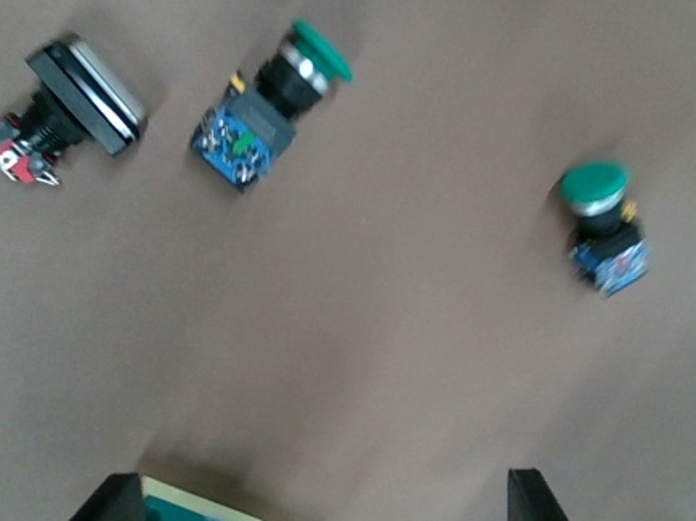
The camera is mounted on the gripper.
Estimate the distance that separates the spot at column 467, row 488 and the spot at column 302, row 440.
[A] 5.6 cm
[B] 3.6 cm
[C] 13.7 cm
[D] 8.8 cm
C
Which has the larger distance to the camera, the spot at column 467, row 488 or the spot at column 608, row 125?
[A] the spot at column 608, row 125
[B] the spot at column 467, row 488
B
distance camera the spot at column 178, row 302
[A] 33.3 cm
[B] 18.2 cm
A
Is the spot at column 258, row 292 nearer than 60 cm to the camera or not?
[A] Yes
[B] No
A
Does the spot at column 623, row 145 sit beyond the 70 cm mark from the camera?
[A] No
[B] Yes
A
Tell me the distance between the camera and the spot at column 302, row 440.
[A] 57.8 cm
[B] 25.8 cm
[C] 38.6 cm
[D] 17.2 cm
C
